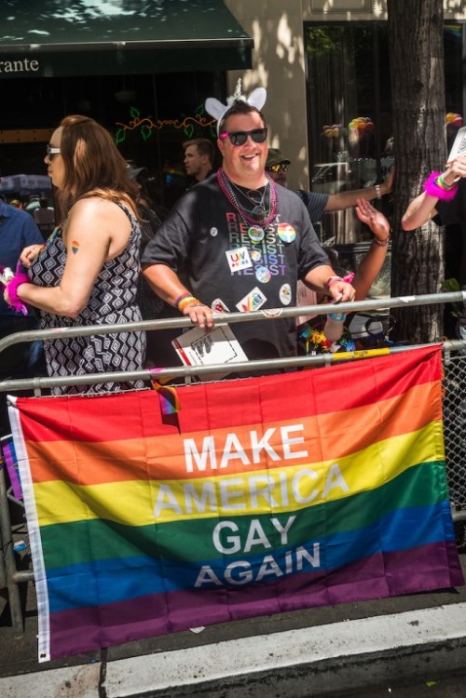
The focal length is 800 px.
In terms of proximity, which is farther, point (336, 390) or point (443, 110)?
point (443, 110)

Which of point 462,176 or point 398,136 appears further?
point 398,136

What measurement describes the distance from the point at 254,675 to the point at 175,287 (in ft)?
5.61

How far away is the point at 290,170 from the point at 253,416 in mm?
6862

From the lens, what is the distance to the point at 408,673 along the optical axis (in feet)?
11.0

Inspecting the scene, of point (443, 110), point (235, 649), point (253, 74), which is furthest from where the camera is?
point (253, 74)

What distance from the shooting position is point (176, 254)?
3.86 meters

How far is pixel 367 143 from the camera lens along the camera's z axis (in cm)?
1034

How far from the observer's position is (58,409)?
333 cm

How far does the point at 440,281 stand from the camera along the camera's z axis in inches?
214

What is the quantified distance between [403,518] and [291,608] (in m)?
0.65

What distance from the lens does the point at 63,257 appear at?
359 cm

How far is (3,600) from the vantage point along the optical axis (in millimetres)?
3896

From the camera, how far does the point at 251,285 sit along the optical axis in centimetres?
381

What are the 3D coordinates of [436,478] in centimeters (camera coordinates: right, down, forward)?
(94, 60, 368)

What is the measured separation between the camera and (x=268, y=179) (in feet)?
13.2

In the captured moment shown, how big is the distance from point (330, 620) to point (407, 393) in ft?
3.52

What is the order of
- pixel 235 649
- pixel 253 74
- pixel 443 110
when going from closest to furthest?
pixel 235 649 → pixel 443 110 → pixel 253 74

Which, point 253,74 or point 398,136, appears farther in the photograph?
point 253,74

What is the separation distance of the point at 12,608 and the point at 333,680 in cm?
145

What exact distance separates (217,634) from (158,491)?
70 centimetres

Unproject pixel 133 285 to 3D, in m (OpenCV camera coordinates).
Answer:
(-0.47, -0.30, 3.78)

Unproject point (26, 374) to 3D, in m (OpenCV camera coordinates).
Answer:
(-1.37, 0.17, 5.31)
